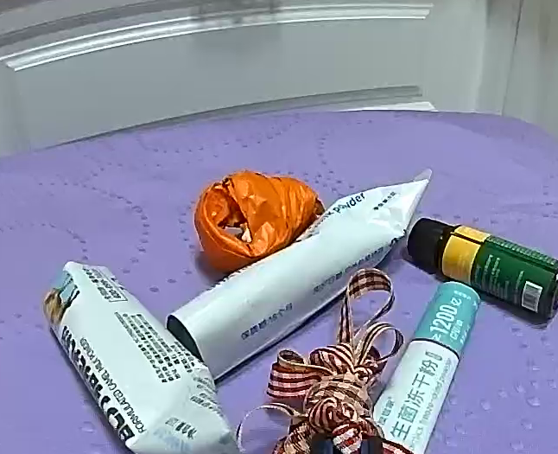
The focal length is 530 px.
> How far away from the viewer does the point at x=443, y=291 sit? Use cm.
19.6cm
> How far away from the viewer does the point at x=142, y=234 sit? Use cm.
26.5cm
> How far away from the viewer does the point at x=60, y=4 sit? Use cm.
57.3cm
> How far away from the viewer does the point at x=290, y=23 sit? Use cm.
69.7cm
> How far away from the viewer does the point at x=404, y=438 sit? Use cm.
15.1cm
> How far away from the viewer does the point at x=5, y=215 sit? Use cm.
29.4cm
